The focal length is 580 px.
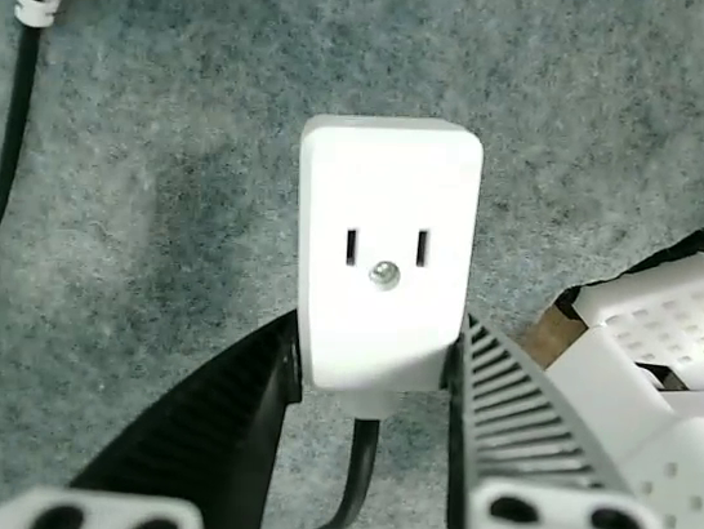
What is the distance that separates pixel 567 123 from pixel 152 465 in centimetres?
15.7

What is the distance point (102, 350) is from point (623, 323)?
0.188 m

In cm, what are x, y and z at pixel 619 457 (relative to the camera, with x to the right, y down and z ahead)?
(7.7, 5.5, 17.2)

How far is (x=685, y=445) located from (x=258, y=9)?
161 mm

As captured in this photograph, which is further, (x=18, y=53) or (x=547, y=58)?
(x=547, y=58)

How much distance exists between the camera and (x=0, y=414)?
0.214 meters

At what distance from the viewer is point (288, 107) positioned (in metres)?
0.169

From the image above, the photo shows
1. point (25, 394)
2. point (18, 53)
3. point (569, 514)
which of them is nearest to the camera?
point (569, 514)

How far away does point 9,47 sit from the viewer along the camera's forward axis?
149 millimetres

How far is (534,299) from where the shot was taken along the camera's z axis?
22.1 centimetres

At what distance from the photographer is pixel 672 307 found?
21.7cm

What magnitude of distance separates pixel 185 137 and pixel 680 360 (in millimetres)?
200

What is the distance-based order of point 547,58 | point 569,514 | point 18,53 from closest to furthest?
point 569,514, point 18,53, point 547,58

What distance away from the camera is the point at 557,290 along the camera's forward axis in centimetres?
22.0

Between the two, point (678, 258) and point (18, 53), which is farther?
point (678, 258)

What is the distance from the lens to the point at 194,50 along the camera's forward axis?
0.513 feet

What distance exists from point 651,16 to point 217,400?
161 mm

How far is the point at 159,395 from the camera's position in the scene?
219 millimetres

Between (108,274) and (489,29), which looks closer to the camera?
(489,29)

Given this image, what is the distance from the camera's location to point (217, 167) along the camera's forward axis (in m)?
0.176

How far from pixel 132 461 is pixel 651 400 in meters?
0.151

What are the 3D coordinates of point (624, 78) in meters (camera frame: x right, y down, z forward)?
(0.083, -0.057, 0.179)

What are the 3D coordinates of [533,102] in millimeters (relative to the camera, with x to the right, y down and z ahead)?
(55, -49, 179)
